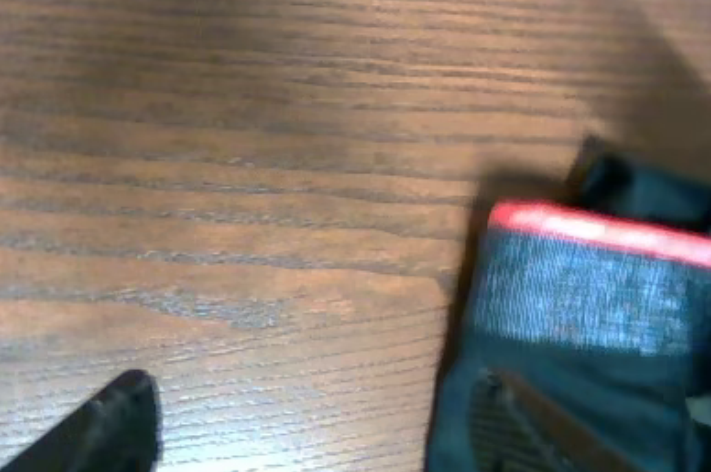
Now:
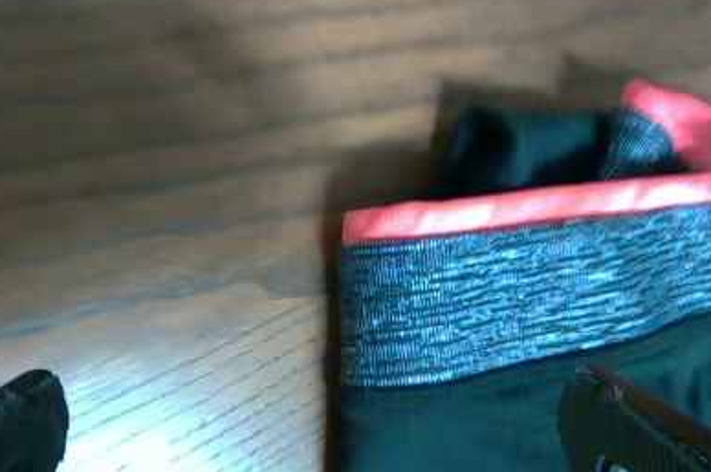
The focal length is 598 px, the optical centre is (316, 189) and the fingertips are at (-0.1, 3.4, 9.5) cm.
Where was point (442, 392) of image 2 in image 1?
[528, 344]
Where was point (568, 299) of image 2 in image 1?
[641, 312]
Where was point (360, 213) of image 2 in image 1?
[503, 202]
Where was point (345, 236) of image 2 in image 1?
[487, 222]
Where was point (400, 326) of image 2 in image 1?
[512, 289]
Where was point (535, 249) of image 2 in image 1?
[627, 268]
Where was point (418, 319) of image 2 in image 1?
[527, 288]
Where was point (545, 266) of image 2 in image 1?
[631, 282]
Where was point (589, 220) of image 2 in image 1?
[673, 260]
